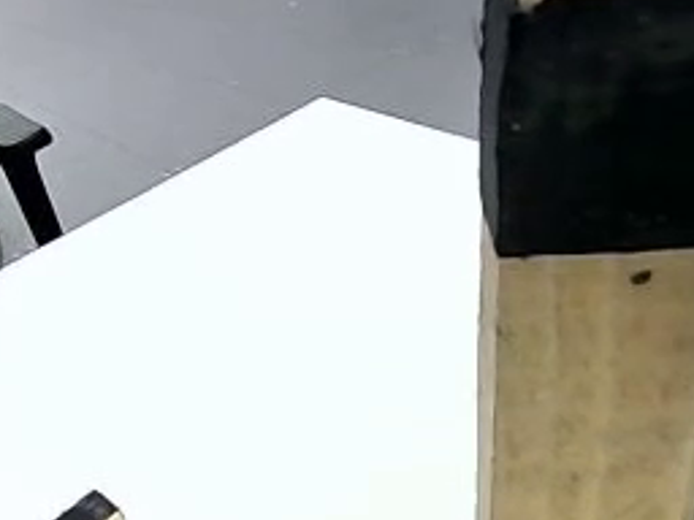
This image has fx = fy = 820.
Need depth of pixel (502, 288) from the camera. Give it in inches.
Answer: About 3.2 inches from the camera.
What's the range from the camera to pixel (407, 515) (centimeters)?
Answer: It's 37.7 centimeters away.
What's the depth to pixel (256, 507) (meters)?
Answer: Estimated at 0.405 meters.
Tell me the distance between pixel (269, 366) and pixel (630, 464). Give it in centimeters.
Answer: Around 40.5 centimeters, point to point.
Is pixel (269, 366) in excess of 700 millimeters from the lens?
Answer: no
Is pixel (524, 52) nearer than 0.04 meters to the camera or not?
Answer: no
